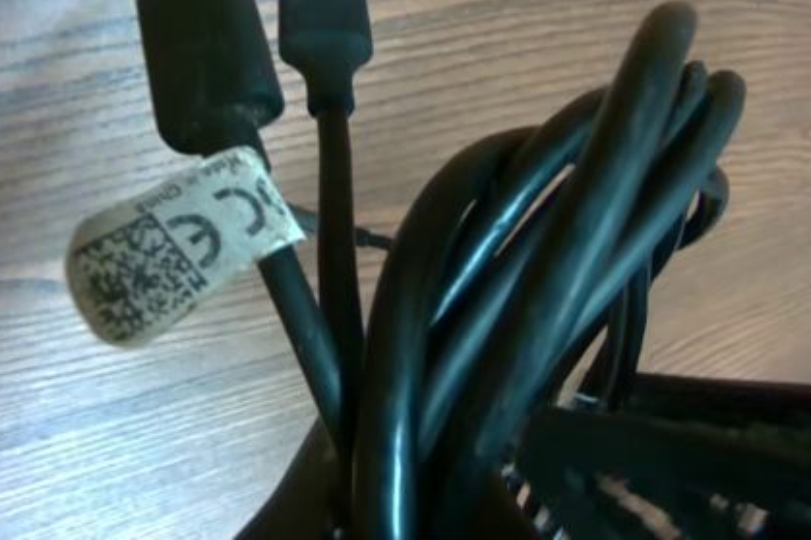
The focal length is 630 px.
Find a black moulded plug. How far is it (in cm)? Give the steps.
Position in the image: (215, 86)
Endpoints: (147, 70), (265, 40)
Apparent span = √((265 − 147)² + (70 − 40)²) = 122 px
Actual span ≈ 1.8 cm
Depth = focal length × actual span ÷ apparent span = 630 × 1.8 ÷ 122 = 9.3 cm
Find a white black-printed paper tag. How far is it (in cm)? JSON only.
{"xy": [159, 266], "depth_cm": 6.9}
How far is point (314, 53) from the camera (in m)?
0.109
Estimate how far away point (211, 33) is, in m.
0.094
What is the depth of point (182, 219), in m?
0.071
